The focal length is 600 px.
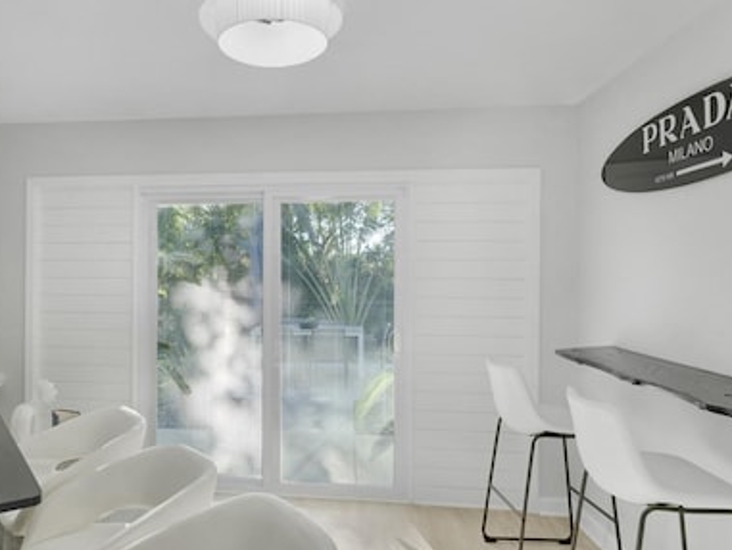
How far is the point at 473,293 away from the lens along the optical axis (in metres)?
3.79

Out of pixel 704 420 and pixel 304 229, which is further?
pixel 304 229

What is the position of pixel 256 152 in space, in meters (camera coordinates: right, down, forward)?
(-0.71, -0.78, 3.81)

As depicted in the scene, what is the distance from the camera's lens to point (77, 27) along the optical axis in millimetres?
2385

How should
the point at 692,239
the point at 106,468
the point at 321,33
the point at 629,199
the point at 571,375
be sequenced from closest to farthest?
1. the point at 106,468
2. the point at 321,33
3. the point at 692,239
4. the point at 629,199
5. the point at 571,375

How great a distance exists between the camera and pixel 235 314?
12.6 feet

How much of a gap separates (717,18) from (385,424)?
104 inches

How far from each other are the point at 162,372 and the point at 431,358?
5.76ft

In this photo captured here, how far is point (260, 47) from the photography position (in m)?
2.20

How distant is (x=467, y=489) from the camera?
12.4ft

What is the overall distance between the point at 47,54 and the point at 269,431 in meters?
2.51

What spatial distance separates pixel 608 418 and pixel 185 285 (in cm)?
269

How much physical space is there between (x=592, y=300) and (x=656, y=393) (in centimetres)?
85

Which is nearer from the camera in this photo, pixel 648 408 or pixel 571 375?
pixel 648 408

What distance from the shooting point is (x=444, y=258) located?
3.80 m

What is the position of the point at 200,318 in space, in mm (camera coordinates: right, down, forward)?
(-1094, 285, 3846)

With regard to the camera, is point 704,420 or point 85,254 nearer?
point 704,420

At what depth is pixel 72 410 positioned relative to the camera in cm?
373

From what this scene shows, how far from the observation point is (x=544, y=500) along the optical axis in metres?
3.77

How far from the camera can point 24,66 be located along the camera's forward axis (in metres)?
2.75

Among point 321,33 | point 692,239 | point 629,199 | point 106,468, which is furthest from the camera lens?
point 629,199

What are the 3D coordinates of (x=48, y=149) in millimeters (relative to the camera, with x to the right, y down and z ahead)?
(-2120, -846, 3772)

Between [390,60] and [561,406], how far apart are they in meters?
2.04
